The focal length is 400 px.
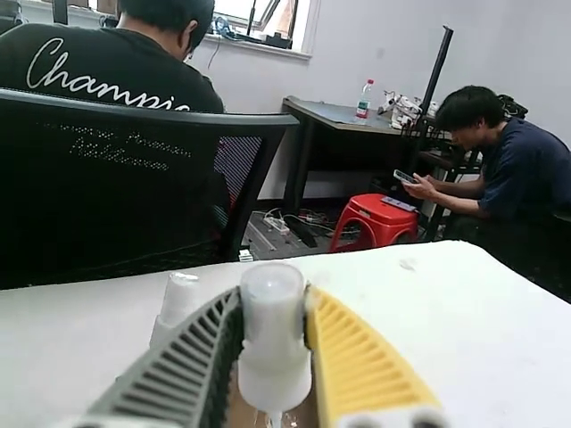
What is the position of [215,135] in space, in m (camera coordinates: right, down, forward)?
(-0.089, -0.101, 0.506)

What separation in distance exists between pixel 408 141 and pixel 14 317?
199.3cm

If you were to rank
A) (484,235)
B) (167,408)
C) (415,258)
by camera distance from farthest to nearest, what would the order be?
(484,235)
(415,258)
(167,408)

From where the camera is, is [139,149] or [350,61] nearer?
[139,149]

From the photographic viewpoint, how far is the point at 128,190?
53.1 cm

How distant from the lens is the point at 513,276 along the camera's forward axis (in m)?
0.649

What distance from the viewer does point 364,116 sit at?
2133 millimetres

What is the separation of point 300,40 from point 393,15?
1.995 feet

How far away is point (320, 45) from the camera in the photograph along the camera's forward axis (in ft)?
7.304

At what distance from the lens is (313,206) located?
2.522 metres

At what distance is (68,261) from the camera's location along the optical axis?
55.8 centimetres

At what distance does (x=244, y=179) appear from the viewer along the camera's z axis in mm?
601

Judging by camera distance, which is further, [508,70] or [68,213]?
[508,70]

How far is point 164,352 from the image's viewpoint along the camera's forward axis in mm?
92

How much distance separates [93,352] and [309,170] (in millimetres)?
2018

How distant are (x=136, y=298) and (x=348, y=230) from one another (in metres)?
1.648

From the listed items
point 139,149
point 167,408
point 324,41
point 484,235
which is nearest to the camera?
point 167,408

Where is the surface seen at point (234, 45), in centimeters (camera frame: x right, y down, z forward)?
(-26.3, -85.8, 204.0)

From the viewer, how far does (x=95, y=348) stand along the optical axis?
1.191ft

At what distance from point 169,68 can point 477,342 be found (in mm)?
621

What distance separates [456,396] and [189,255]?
1.420 ft

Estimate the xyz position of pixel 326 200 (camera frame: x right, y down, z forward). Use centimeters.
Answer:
(25.4, -9.8, 251.6)

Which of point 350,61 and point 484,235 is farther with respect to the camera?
point 350,61
